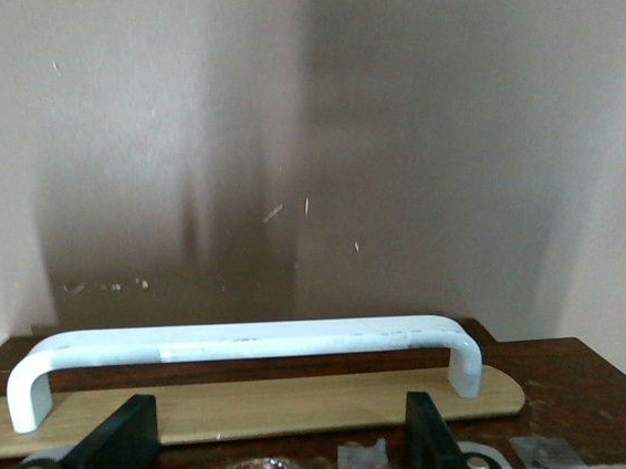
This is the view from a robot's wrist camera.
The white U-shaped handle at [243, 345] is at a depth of 6.6 in.
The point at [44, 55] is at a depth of 9.4 in.
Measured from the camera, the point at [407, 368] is 8.6 in away.
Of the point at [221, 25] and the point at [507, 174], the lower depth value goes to the point at [221, 25].
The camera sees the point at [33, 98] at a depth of 9.7 in.
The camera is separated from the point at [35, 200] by 10.4 in.
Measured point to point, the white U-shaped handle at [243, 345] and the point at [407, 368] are 3.7 in apart.
